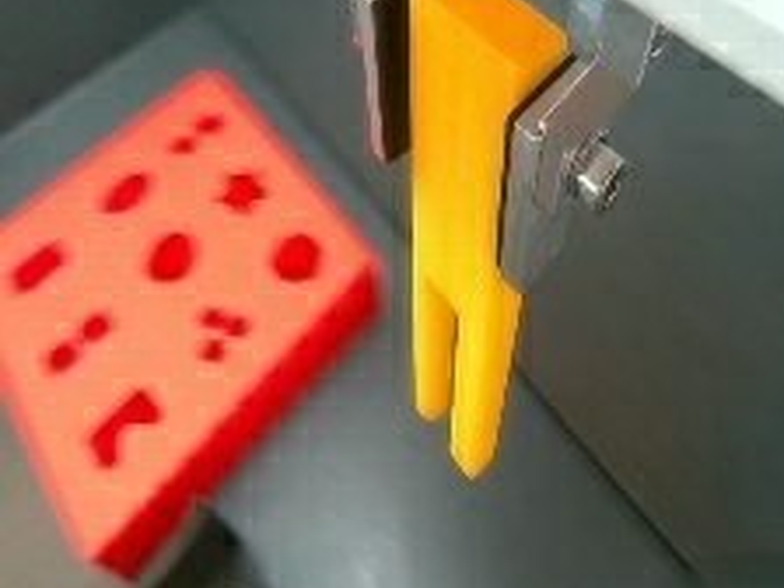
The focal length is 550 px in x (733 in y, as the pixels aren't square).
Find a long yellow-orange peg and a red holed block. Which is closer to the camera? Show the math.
Long yellow-orange peg: at (477, 50), depth ≈ 11.2 cm
Red holed block: at (162, 302), depth ≈ 39.0 cm
Depths: 11.2 < 39.0
Closer to the camera: long yellow-orange peg
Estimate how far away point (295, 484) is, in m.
0.386
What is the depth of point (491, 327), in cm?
15.5
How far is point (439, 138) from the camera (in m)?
0.134
